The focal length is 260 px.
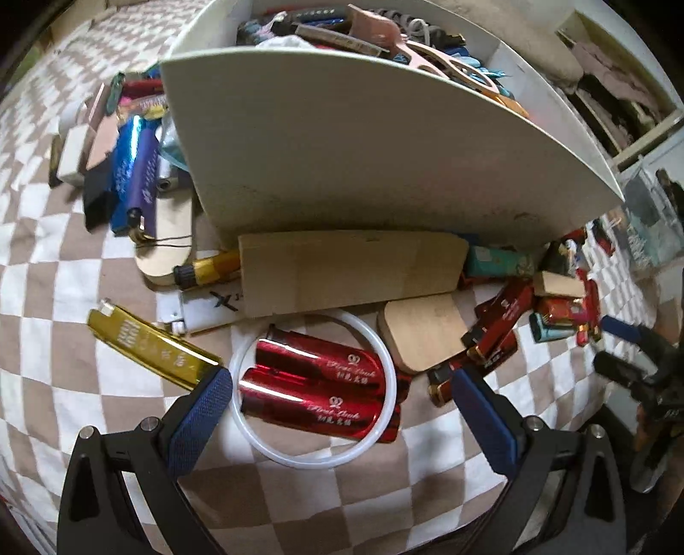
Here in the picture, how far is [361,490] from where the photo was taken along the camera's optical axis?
10.9cm

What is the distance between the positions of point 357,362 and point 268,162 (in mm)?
97

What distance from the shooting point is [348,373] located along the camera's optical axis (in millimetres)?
122

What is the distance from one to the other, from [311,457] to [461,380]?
79mm

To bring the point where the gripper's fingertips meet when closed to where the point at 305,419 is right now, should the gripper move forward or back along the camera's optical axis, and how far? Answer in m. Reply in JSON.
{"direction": "back", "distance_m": 0.021}

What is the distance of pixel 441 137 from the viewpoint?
0.231 ft

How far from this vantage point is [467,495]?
122 millimetres

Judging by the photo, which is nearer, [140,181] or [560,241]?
[140,181]

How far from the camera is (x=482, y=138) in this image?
0.229 feet

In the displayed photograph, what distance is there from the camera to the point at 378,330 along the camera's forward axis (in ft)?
0.452

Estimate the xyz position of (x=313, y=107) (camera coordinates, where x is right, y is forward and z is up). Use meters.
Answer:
(-0.007, 0.055, 0.048)

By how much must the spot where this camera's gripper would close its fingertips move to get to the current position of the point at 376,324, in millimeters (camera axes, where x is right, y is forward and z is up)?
(20, 8, 18)

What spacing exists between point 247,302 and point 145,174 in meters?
0.093

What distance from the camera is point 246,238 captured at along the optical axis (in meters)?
0.100

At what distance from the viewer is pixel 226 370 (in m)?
0.101

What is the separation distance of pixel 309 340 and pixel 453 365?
0.270ft

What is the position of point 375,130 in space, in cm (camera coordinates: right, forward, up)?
(1.1, 6.7, 4.8)

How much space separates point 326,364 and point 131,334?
9.7 centimetres

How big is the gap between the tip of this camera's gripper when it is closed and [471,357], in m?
0.078

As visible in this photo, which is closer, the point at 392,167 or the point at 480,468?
the point at 392,167

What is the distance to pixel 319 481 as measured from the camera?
0.106 meters

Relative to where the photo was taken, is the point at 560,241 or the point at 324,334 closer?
the point at 324,334

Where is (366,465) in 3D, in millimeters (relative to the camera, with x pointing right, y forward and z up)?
(14, 114, -90)

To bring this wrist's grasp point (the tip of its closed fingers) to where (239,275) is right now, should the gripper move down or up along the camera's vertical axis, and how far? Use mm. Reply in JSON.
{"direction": "up", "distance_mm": 43}

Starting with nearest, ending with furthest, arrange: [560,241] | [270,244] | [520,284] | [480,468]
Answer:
[270,244]
[480,468]
[520,284]
[560,241]

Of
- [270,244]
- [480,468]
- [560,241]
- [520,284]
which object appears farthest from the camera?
[560,241]

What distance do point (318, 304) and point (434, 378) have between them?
7.7 centimetres
